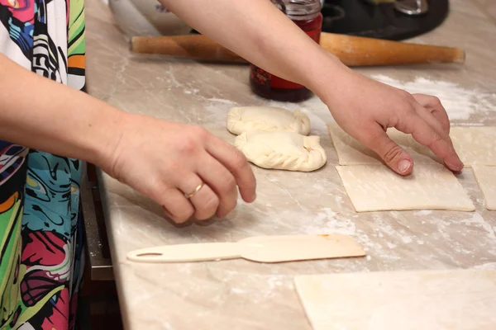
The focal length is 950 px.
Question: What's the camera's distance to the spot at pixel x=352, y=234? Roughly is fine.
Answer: about 961 mm

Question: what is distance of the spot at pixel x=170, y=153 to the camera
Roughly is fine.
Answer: about 868 mm

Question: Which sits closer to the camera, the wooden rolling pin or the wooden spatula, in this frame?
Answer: the wooden spatula

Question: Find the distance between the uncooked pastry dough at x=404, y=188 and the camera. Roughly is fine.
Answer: about 1032 mm

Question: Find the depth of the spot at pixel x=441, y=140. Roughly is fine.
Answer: about 1050 mm

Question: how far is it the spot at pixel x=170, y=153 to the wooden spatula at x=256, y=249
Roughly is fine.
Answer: about 131 mm

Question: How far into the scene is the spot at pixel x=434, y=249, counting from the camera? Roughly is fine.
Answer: about 952 mm

